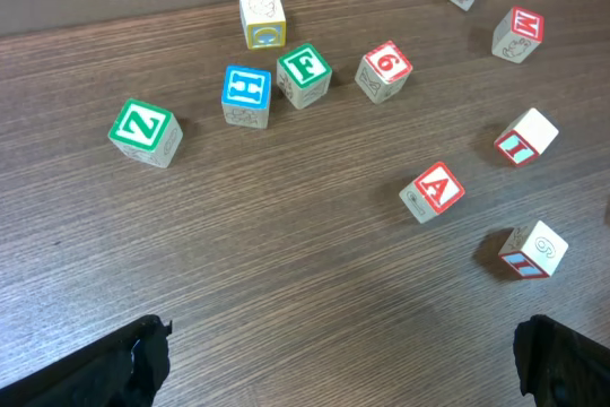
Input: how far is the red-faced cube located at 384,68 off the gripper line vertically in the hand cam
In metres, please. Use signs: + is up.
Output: 0.043
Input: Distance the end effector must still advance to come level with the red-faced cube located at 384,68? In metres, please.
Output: 0.218
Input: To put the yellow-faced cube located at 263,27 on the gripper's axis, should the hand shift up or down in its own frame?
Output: up
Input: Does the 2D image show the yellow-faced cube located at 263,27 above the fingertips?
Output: yes
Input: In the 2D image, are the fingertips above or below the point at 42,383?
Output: above
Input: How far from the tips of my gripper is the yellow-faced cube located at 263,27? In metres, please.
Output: 0.246
